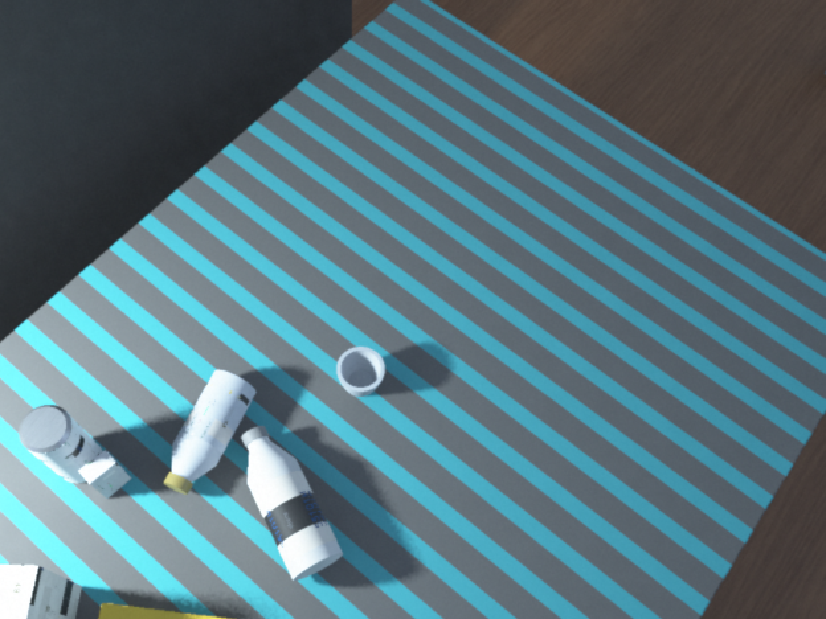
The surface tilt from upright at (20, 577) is 90 degrees.
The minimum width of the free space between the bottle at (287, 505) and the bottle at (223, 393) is 1.3 cm.
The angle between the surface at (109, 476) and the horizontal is 89 degrees.
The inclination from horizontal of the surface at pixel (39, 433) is 0 degrees.
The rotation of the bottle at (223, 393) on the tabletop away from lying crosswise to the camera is 67 degrees.
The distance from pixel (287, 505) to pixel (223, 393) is 15.6 cm.
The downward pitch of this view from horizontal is 64 degrees.
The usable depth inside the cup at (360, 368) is 4.4 cm.
